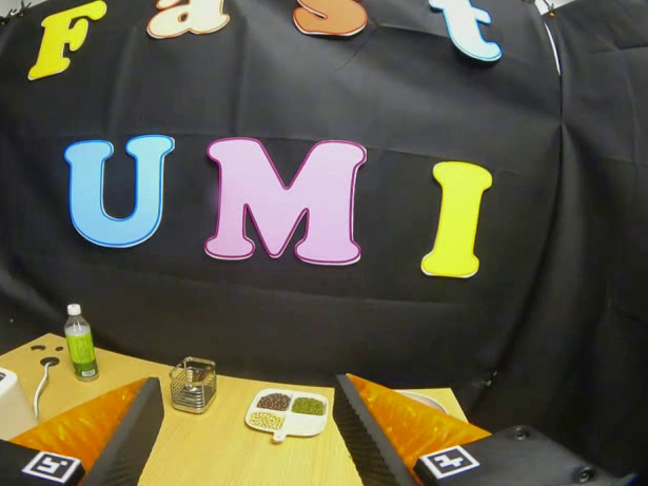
the spot at (175, 453) z-depth ... 44.5 cm
the spot at (108, 252) vs the spot at (309, 435) depth delta ... 21.6 cm
distance from camera to the spot at (238, 308) ... 78.9 cm
3D distance between the spot at (238, 308) and the spot at (309, 435) ... 38.2 cm
the spot at (180, 40) distance from viewpoint ... 69.9 cm
camera range to the spot at (96, 124) ... 71.7 cm
real distance the spot at (242, 23) to the spot at (180, 40) ... 17.2 cm
depth reading for the spot at (242, 23) ... 70.0 cm
